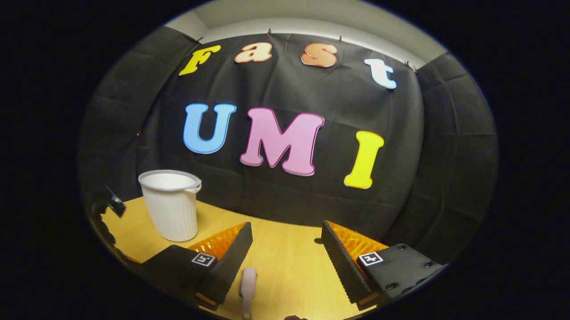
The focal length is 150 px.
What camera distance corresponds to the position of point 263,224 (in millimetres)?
641

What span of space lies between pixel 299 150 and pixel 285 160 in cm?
8.4

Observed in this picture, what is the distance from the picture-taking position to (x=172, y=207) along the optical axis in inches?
11.43

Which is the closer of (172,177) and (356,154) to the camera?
(172,177)

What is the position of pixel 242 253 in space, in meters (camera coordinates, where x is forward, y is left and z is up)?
(0.101, 0.040, -0.093)

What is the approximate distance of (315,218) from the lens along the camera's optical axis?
0.66 metres

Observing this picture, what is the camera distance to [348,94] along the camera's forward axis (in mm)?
584

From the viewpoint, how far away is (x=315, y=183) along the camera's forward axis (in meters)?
0.64

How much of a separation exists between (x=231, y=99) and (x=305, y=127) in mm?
419

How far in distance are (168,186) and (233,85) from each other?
2.102ft

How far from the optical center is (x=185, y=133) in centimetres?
66.9

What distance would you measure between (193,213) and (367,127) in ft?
2.75

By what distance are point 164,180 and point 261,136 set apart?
46.8cm

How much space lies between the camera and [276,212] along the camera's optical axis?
676mm

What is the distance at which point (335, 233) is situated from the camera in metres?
0.11

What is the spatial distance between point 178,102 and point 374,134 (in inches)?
46.40

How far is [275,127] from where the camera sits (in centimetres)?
62.4

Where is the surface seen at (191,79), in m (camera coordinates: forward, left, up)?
(0.630, 0.636, 0.640)

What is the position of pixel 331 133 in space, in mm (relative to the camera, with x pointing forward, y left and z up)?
(608, -209, 154)

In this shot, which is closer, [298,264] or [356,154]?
[298,264]

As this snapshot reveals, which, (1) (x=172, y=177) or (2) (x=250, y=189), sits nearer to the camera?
(1) (x=172, y=177)
